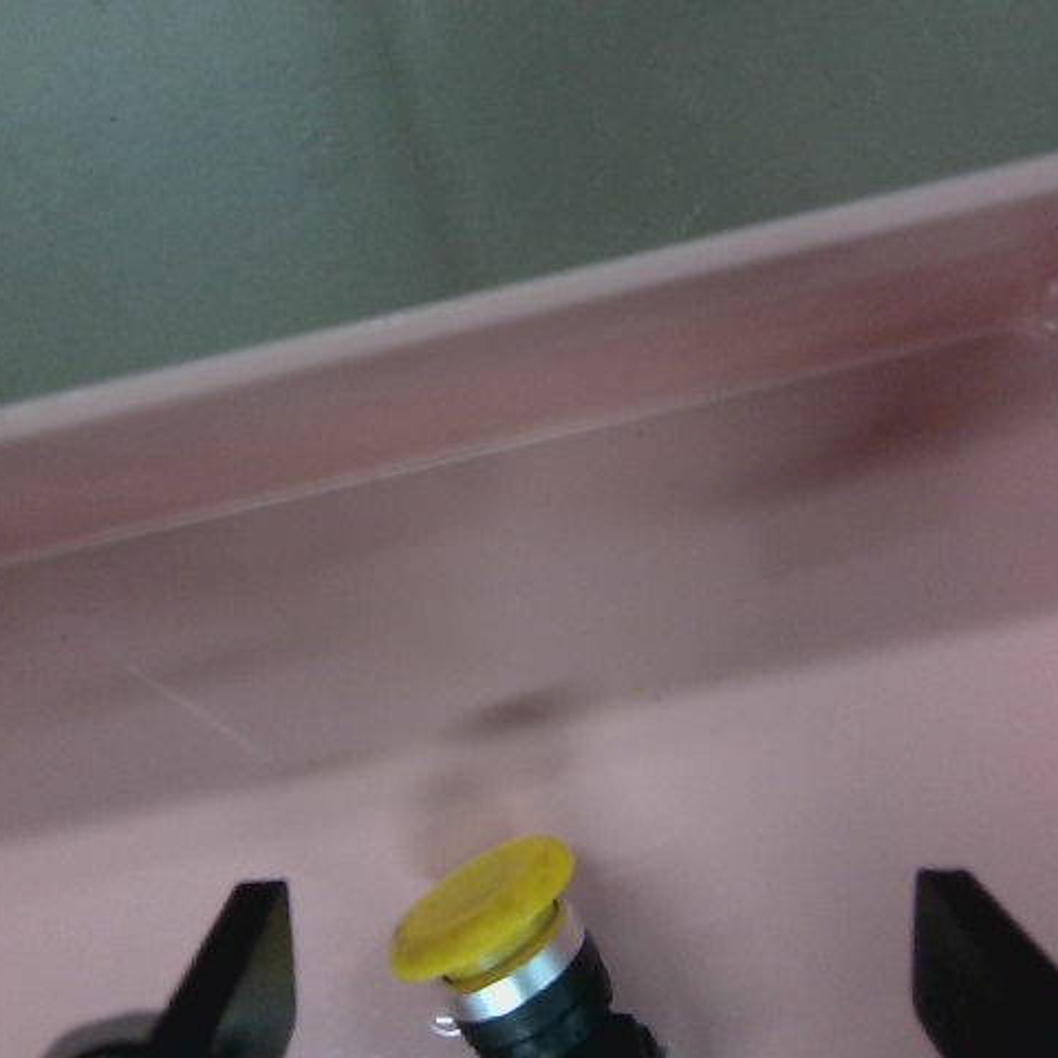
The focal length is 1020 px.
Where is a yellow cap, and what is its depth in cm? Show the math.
Pixel: (488, 915)
Edge pixels: (402, 977), (572, 856)
Span in the image = √((572 - 402)² + (977 - 856)²) = 209 px
True span ≈ 3.7 cm
Distance = focal length · true span / span in the image = 1020 · 3.7 / 209 = 18.1 cm
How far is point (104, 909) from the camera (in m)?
0.215
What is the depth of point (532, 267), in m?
0.215
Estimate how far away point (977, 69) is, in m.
0.213
